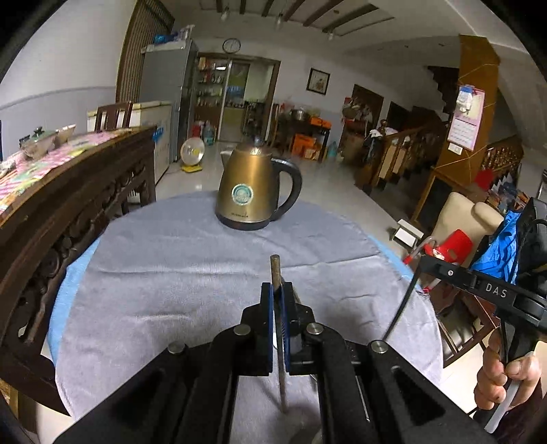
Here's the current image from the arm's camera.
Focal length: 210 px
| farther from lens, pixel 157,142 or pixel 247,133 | Pixel 247,133 |
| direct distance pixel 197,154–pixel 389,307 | 255 cm |
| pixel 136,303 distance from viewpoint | 30 cm |
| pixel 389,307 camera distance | 40 cm |
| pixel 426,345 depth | 32 cm |
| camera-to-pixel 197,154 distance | 234 cm |
